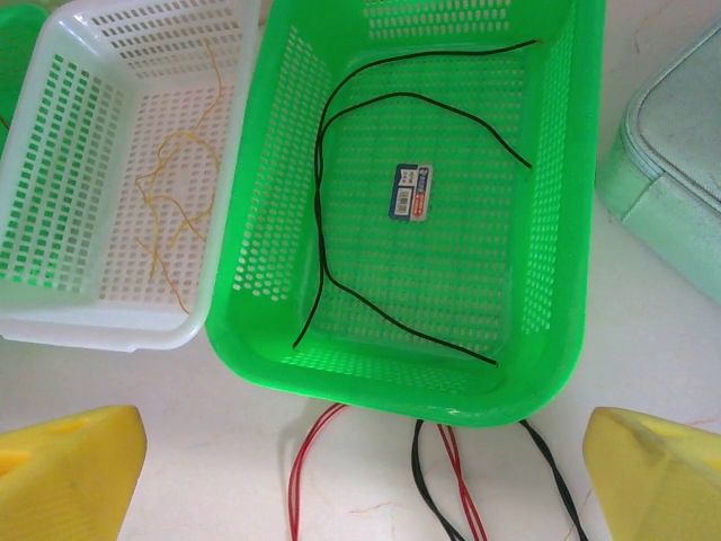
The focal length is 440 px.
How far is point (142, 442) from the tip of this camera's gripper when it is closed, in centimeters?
4.9

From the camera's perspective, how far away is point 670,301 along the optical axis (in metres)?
0.332

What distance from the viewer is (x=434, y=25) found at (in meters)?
0.419

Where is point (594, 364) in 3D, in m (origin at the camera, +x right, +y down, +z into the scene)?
(0.181, 0.072, 0.338)

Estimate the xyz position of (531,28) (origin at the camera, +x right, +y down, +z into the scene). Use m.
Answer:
(0.154, -0.215, 0.390)

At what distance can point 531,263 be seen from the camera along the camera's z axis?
1.135 feet

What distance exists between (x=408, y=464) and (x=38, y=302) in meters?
0.394

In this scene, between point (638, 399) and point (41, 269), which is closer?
point (638, 399)

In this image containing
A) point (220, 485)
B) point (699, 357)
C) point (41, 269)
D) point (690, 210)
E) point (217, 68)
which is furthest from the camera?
point (217, 68)

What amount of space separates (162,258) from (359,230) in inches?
8.65

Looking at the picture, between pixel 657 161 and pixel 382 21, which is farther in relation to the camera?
pixel 382 21

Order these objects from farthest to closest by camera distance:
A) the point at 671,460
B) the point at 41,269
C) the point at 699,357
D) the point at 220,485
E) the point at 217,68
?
the point at 217,68, the point at 41,269, the point at 220,485, the point at 699,357, the point at 671,460

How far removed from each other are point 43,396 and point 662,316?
608 mm

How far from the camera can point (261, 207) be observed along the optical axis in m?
0.373

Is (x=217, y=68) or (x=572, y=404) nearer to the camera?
(x=572, y=404)

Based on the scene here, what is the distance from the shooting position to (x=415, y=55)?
436 millimetres

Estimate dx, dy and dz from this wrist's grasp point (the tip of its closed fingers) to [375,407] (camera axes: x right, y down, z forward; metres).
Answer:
(0.010, 0.054, 0.191)

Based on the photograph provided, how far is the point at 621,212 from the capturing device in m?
0.342

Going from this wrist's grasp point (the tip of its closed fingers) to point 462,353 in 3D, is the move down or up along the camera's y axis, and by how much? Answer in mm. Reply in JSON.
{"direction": "down", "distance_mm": 34}

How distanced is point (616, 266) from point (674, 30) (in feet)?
0.713

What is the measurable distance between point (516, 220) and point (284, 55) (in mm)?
248

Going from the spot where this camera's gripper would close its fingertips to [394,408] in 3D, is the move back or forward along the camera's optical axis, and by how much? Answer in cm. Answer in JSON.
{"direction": "forward", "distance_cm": 18.6}

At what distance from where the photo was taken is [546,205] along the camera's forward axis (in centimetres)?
32.5

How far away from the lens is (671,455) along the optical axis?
7.0cm

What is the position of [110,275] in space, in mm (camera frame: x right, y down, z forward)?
(-275, 6, 489)

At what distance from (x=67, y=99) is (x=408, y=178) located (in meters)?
0.380

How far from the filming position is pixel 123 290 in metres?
0.479
